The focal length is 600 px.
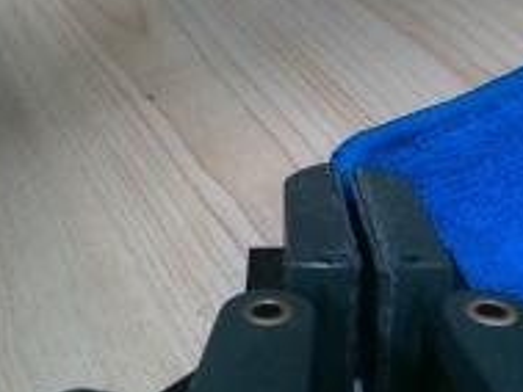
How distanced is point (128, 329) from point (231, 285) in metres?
0.024

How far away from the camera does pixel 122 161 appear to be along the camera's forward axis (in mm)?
156

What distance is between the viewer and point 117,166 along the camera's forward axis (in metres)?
0.156

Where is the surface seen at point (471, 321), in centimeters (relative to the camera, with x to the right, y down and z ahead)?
(2.4, 1.4, 6.7)

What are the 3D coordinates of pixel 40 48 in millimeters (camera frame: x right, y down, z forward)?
(-67, -45, 185)

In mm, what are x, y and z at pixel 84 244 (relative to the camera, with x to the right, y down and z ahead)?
(-42, 11, 145)

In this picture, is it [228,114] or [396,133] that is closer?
[396,133]

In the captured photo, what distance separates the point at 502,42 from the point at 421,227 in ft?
0.315

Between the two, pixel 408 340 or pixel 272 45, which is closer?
pixel 408 340

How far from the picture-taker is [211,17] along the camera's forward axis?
0.592 feet

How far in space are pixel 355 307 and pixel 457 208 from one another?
52 mm

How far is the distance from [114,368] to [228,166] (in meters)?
0.053

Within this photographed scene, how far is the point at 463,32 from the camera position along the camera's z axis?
6.34 inches

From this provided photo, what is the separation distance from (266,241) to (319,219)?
0.167 ft

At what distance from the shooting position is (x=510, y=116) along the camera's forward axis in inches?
5.26

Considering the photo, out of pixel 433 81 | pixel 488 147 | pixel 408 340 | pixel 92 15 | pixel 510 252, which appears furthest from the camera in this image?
pixel 92 15

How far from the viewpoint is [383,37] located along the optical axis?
0.541ft

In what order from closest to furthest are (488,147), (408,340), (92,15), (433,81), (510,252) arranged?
(408,340) < (510,252) < (488,147) < (433,81) < (92,15)

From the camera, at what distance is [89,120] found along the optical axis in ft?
0.544

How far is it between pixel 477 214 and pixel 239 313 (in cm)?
6.6

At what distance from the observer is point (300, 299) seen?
7.3cm

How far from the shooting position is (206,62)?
6.72 inches

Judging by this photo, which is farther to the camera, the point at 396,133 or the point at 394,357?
the point at 396,133
